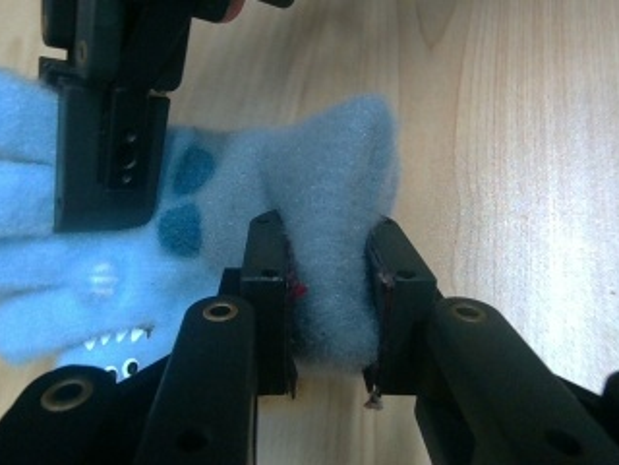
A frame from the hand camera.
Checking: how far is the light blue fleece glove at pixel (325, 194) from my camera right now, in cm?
Approximately 8.6 centimeters

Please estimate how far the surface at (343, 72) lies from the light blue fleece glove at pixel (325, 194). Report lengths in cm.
Approximately 10.5 centimeters

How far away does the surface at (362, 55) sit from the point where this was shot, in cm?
Approximately 17.5 centimeters

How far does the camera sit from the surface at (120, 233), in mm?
Approximately 102 millimeters

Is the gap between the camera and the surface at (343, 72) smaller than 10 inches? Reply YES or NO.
YES

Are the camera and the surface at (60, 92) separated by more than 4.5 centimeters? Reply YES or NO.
YES

